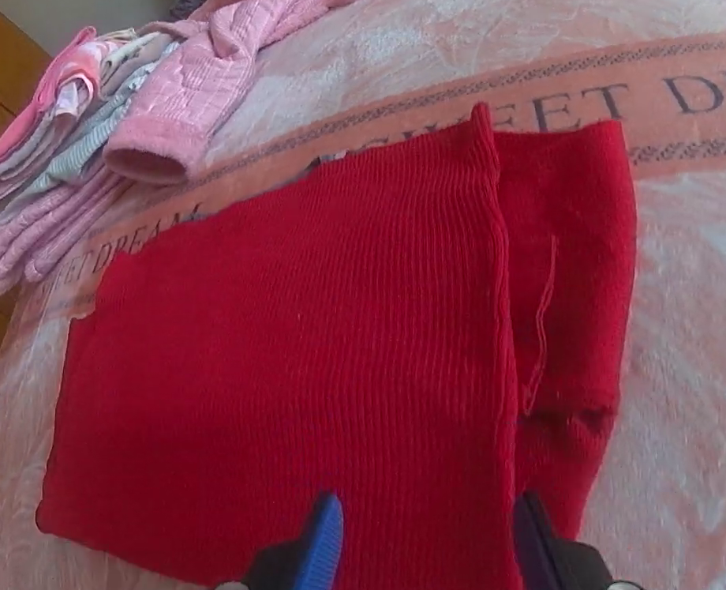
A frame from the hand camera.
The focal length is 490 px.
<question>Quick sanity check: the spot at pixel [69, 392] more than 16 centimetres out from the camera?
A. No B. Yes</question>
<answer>B. Yes</answer>
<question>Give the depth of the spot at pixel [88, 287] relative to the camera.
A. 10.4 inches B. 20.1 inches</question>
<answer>B. 20.1 inches</answer>
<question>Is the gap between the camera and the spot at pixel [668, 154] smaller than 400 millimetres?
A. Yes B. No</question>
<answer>A. Yes</answer>
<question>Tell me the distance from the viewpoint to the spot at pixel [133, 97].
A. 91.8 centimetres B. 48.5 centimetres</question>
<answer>B. 48.5 centimetres</answer>
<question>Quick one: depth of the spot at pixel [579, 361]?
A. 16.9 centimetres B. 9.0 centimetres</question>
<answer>A. 16.9 centimetres</answer>
